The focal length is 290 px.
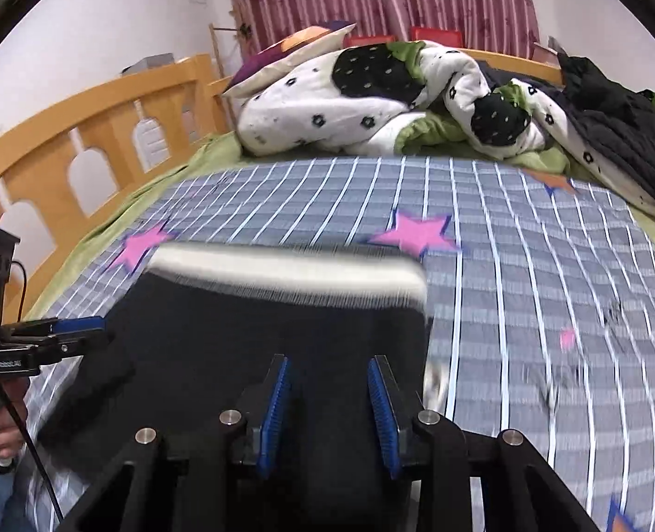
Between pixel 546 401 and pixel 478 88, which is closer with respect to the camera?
pixel 546 401

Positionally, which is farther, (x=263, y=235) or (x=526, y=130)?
(x=526, y=130)

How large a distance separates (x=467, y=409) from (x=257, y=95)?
694 mm

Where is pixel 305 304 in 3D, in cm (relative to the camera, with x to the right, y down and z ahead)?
(-1.5, 2.6, 18.9)

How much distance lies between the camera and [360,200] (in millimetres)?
407

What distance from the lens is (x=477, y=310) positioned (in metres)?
0.229

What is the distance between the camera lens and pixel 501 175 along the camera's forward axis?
0.398 m

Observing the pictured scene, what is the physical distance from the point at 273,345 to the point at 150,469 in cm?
12.6

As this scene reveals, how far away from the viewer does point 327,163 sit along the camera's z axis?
513 mm

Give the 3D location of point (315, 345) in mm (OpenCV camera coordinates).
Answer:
(-7, 47, 164)

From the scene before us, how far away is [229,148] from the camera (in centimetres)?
84.4

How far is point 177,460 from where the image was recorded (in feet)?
0.186

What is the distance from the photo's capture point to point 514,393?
6.43 inches

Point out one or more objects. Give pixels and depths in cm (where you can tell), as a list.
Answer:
- striped red curtain (382, 3)
- dark garment (624, 129)
- wooden bed rail (66, 129)
- crumpled white quilt (346, 100): 47.0 cm

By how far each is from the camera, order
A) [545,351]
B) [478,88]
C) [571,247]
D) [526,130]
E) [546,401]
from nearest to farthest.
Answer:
[546,401] → [545,351] → [571,247] → [478,88] → [526,130]

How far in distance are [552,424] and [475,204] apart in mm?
300

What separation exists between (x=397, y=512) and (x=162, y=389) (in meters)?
0.164

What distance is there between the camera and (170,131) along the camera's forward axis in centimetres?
79.6
